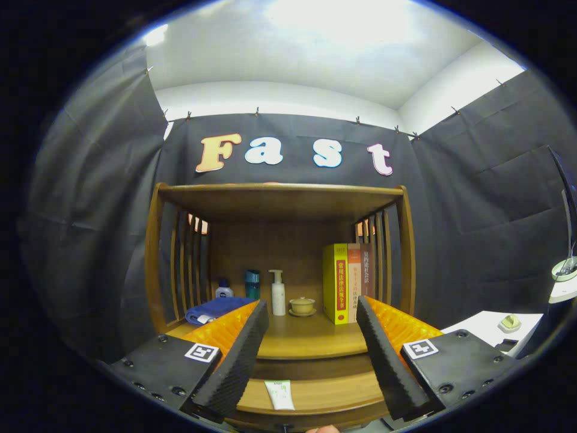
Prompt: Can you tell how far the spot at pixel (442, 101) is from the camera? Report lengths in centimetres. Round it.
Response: 125

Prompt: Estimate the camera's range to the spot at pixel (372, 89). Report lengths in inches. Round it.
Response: 76

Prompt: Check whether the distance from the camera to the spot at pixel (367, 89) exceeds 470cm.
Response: No.

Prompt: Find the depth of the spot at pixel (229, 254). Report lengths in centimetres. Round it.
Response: 72

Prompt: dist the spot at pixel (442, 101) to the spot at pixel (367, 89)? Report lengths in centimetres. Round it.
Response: 105

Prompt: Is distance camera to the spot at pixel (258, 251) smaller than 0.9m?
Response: Yes.

